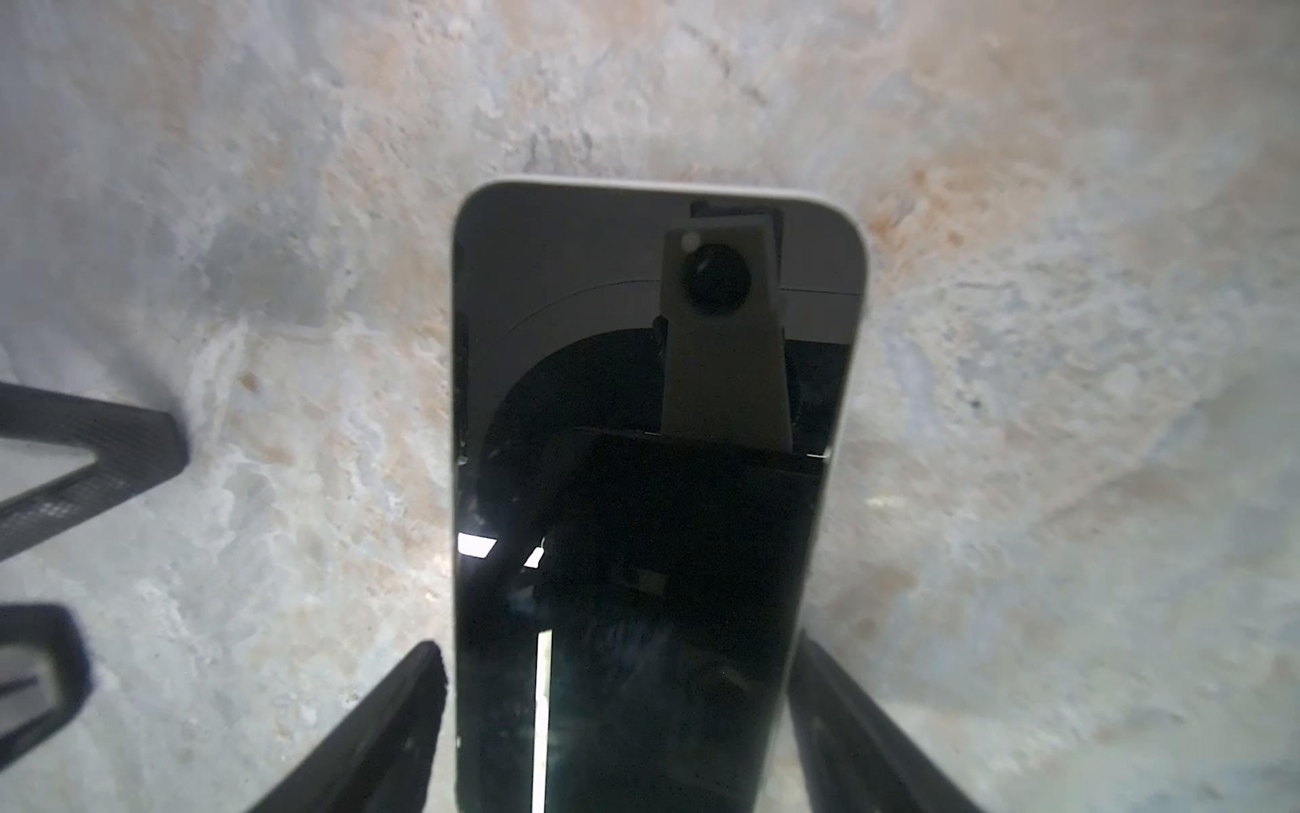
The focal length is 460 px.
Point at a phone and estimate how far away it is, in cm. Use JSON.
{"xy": [657, 317], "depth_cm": 8.4}
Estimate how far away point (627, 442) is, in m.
0.090
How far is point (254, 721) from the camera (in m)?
0.134
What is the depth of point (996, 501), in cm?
8.2
